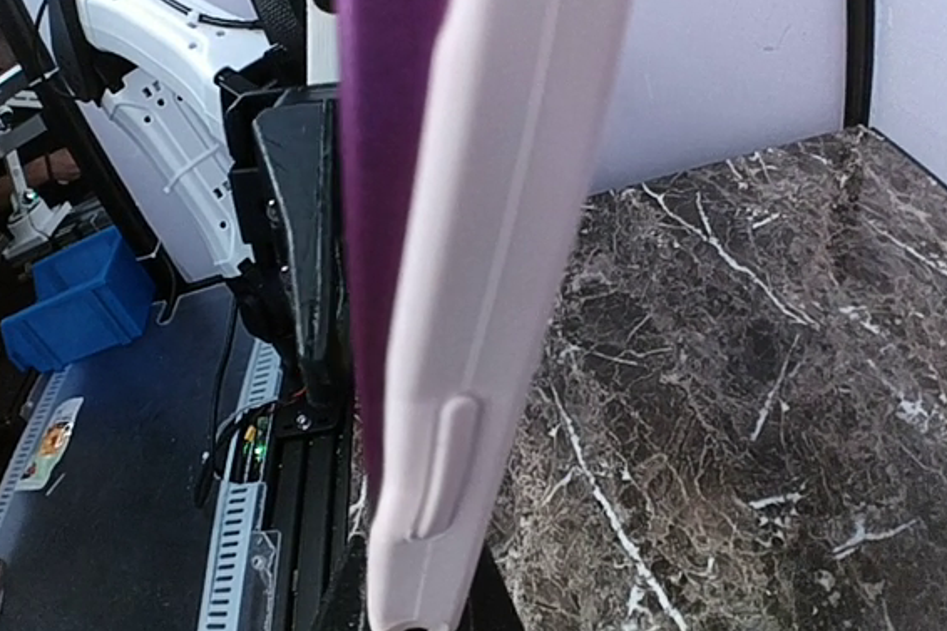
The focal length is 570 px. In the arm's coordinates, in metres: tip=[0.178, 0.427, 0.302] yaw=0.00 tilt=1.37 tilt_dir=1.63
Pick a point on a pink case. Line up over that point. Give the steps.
Pink case: pixel (484, 250)
Going straight down, the gripper lands: below the picture
Gap right in the picture ≈ 0.025 m
Gap up in the picture ≈ -0.007 m, ignoring height (the point only appears above the landing spot because of the viewpoint)
Picture right, in the arm's axes = (cos(yaw), sin(yaw)) = (cos(0.00), sin(0.00)) = (1.000, 0.000)
Picture up, in the arm's axes = (-sin(yaw), cos(yaw)) = (0.000, 1.000)
Move = gap right * picture right + gap up * picture up = 0.025 * (1.000, 0.000) + (-0.007) * (0.000, 1.000) = (0.025, -0.007) m
Goal = tip + move = (0.178, 0.427) + (0.025, -0.007) = (0.203, 0.420) m
Length of the move = sqrt(0.025^2 + (-0.007)^2) = 0.026 m
Lined up before the move (within 0.02 m)? 0.026 >= 0.02, so no
